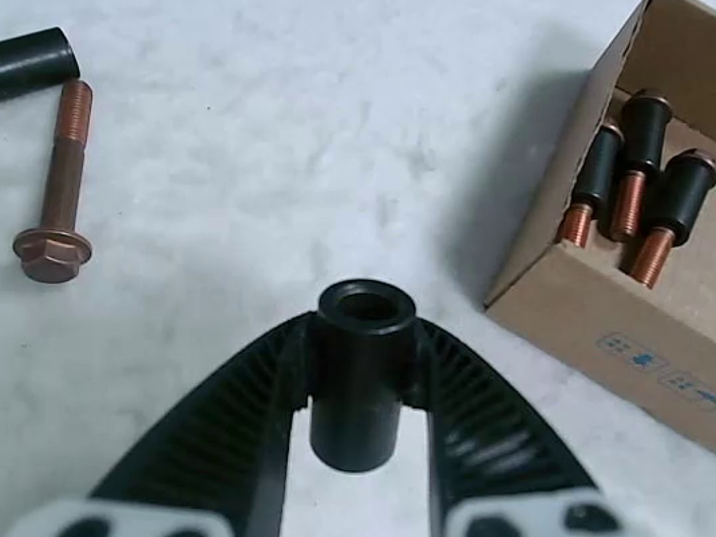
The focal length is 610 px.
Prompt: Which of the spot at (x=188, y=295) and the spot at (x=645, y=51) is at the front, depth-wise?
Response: The spot at (x=188, y=295).

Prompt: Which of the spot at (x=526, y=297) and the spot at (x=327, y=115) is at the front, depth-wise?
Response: The spot at (x=526, y=297).

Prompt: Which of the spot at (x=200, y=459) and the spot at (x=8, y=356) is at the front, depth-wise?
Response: The spot at (x=200, y=459).

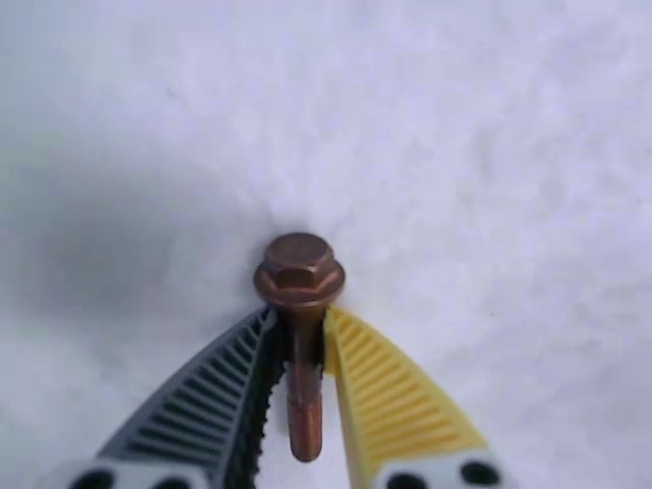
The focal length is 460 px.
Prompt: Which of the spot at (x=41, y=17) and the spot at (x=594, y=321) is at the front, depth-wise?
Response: The spot at (x=41, y=17).

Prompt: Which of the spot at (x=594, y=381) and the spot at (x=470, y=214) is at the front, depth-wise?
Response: The spot at (x=470, y=214).

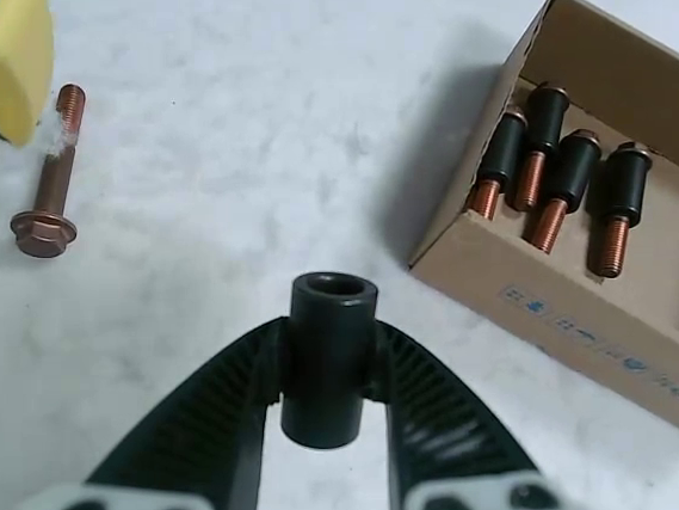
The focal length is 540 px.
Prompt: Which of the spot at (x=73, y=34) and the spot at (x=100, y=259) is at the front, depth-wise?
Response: The spot at (x=100, y=259).

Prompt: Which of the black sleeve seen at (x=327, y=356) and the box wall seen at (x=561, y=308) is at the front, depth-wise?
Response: The black sleeve.

